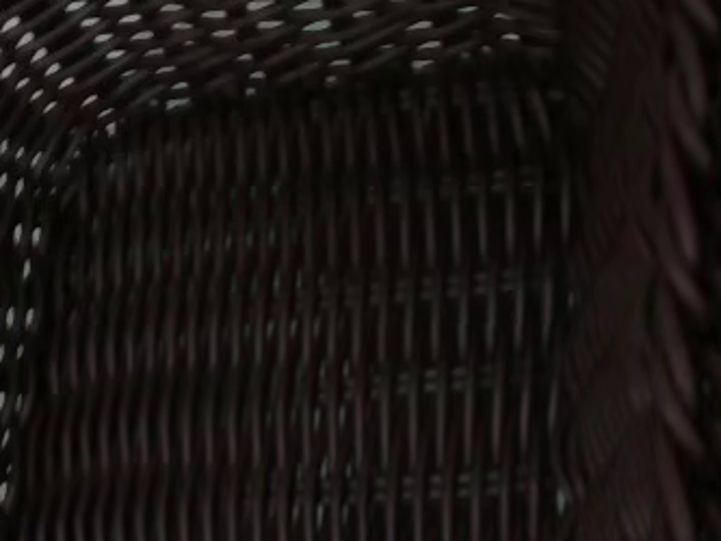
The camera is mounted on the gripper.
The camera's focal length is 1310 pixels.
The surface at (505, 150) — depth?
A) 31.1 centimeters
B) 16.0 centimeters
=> A
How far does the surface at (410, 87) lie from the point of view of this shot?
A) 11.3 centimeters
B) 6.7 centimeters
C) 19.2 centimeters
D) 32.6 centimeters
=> D
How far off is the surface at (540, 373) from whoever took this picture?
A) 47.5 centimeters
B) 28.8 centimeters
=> B
